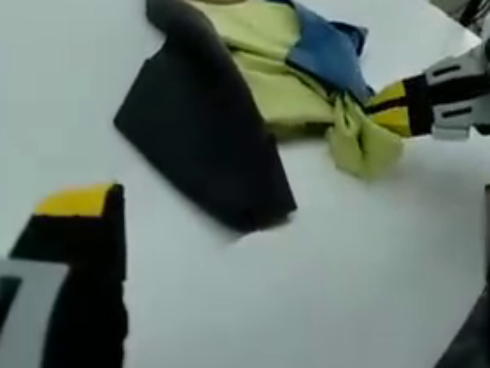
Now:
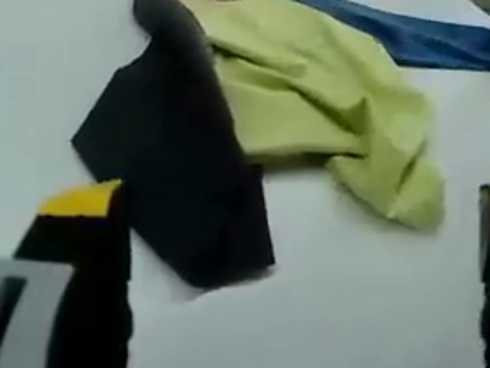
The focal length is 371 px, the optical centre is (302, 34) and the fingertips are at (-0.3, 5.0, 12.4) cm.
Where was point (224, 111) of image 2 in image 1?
[246, 92]
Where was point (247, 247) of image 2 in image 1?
[272, 199]
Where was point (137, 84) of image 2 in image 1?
[165, 72]
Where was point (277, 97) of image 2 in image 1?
[277, 80]
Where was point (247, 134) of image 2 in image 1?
[263, 108]
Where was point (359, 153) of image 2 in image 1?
[352, 123]
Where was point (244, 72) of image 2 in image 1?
[247, 61]
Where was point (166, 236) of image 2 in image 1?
[205, 193]
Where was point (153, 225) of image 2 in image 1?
[193, 185]
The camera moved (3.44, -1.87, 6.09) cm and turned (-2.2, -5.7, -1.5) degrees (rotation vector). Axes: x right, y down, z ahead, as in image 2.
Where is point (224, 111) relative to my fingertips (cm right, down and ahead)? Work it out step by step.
In image 1: (246, 92)
Lens distortion: small
With the camera's turn undone = (246, 92) rotated by (2.2, 5.7, 1.5) degrees = (282, 76)
Disparity in x = 282 - 224 = 58 px
Pixels from centre = 282 - 302 = -20 px
Depth = (focal length * move right - pixels from centre * move ahead) / disparity = (371 * 3.44 - (-20) * 6.09) / 58 = (1276.24 - (-121.8)) / 58 = 1398.04 / 58 = 24.1 cm
Right of the camera ≈ -5.2 cm
Down from the camera ≈ 5.2 cm
Offset = (right, down, depth) - fingertips = (-5.2, 5.2, 24.1) - (-0.3, 5.0, 12.4) = (-4.9, 0.2, 11.7) cm
Is that point where the fingertips would close? no
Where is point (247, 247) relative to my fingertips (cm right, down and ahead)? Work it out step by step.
In image 1: (272, 199)
Lens distortion: too large to triangulate
Depth ≈ 19.3 cm
Right of the camera ≈ -3.3 cm
Down from the camera ≈ 12.8 cm
Offset = (right, down, depth) - fingertips = (-3.3, 12.8, 19.3) - (-0.3, 5.0, 12.4) = (-3.0, 7.8, 6.9) cm
Is that point where the fingertips would close? no
